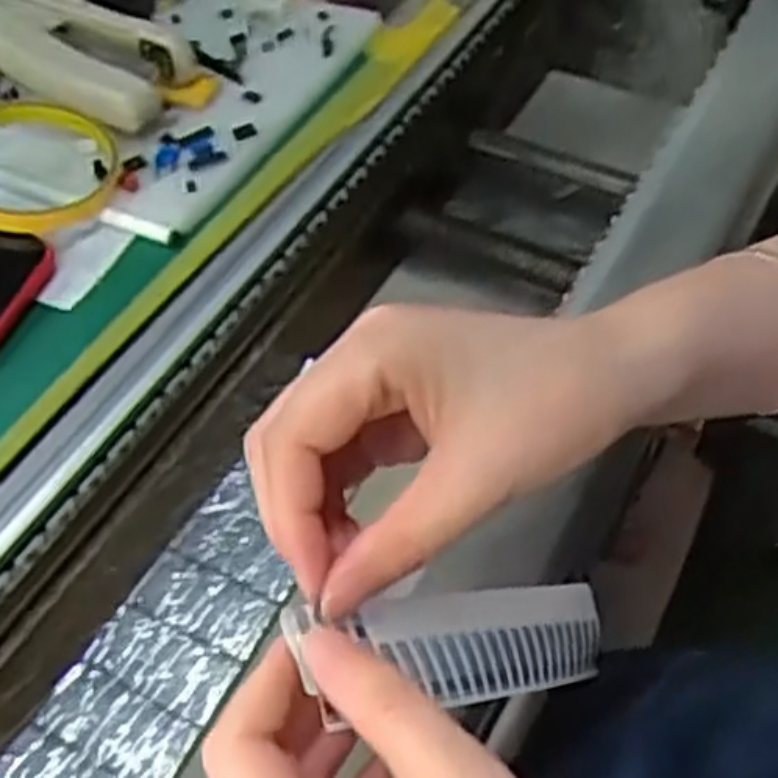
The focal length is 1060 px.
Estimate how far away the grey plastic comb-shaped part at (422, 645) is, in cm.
31.7
